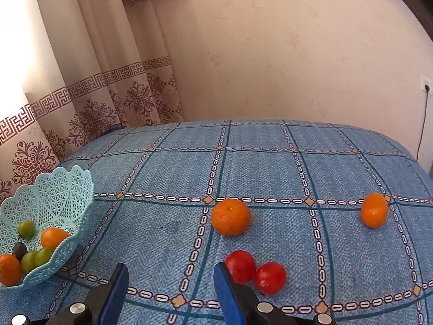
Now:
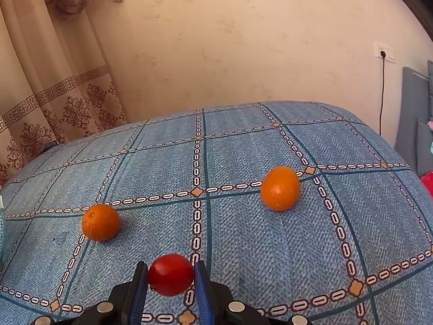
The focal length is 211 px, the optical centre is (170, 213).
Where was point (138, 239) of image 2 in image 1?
[268, 238]
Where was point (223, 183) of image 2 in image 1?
[328, 197]
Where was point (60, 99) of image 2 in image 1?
[125, 83]
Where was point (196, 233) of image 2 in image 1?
[318, 238]
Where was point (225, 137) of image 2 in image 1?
[317, 155]
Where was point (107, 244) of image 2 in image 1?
[235, 239]
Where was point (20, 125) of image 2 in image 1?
[82, 101]
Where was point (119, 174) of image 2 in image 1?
[227, 171]
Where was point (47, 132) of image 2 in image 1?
[112, 113]
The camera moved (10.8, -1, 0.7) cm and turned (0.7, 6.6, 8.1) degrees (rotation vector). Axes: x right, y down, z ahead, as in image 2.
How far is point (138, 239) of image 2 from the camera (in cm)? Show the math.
In image 1: (268, 238)
Lens distortion: too large to triangulate
Estimated depth ≈ 19.8 cm
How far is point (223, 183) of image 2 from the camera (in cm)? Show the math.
In image 1: (328, 197)
Lens distortion: too large to triangulate
Estimated depth ≈ 21.8 cm
